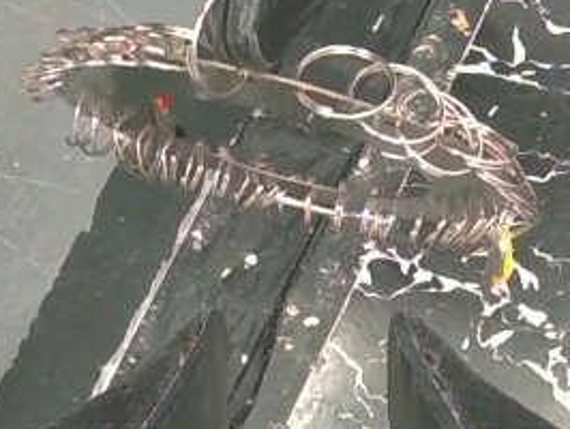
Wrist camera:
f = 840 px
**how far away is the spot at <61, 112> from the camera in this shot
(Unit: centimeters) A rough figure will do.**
49

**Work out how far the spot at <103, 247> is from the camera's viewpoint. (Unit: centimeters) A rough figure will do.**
47

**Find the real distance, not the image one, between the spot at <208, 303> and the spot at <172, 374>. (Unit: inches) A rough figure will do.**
13

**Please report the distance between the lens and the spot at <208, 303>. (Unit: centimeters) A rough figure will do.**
45

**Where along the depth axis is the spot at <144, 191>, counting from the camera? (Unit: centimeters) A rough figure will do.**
47

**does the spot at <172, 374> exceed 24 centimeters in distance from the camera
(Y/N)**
N

